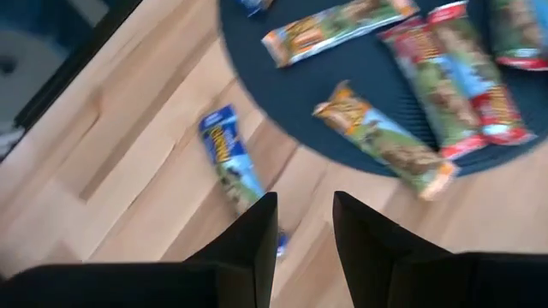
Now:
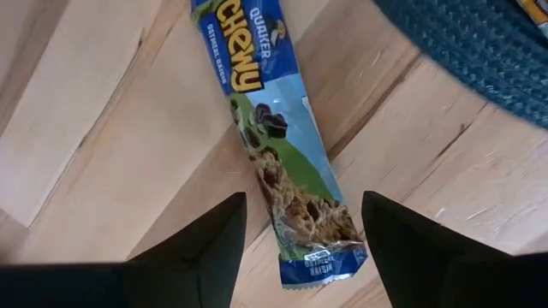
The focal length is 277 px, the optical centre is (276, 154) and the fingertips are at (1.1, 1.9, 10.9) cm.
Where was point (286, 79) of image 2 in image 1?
[240, 156]
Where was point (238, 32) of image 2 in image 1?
[219, 139]
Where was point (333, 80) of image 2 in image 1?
[262, 158]
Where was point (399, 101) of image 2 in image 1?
[293, 164]
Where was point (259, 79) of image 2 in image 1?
[228, 156]
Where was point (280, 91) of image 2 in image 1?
[238, 161]
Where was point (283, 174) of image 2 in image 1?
[241, 197]
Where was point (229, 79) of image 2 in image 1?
[215, 158]
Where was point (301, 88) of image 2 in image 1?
[247, 160]
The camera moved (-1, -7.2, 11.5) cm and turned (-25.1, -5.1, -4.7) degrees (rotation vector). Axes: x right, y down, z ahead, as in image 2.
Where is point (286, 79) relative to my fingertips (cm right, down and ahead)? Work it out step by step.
Same point in image 1: (240, 156)
Lens distortion: small
Corrected for the turn = (240, 156) rotated by (25.1, 5.1, 4.7) degrees = (268, 25)
Parallax in y = 25 - 79 = -54 px
Pixels from centre = 25 - 154 = -129 px
Depth = (focal length · move down - pixels from centre · move ahead) / parallax = (277 · (-7.2) - (-129) · 11.5) / (-54) = (-1994.4 - (-1483.5)) / (-54) = -510.9 / (-54) = 9.5 cm
Right of the camera = (x - centre x) · depth / focal length = (286 - 276) · 9.5 / 277 = 0.3 cm
Down from the camera = (y - centre y) · depth / focal length = (79 - 154) · 9.5 / 277 = -2.6 cm
Offset = (right, down, depth) - fingertips = (0.3, -2.6, 9.5) - (1.1, 1.9, 10.9) = (-0.8, -4.5, -1.4) cm
Between the fingers? no
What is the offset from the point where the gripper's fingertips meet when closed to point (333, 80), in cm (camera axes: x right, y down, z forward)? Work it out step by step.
Same point in image 1: (262, 158)
Lens distortion: small
Corrected for the turn = (262, 158) rotated by (25.1, 5.1, 4.7) degrees = (292, 29)
Parallax in y = 29 - 80 = -51 px
Pixels from centre = 29 - 154 = -125 px
Depth = (focal length · move down - pixels from centre · move ahead) / parallax = (277 · (-7.2) - (-125) · 11.5) / (-51) = (-1994.4 - (-1437.5)) / (-51) = -556.9 / (-51) = 10.9 cm
Right of the camera = (x - centre x) · depth / focal length = (333 - 276) · 10.9 / 277 = 2.2 cm
Down from the camera = (y - centre y) · depth / focal length = (80 - 154) · 10.9 / 277 = -2.9 cm
Offset = (right, down, depth) - fingertips = (2.2, -2.9, 10.9) - (1.1, 1.9, 10.9) = (1.1, -4.8, 0.0) cm
Between the fingers? no
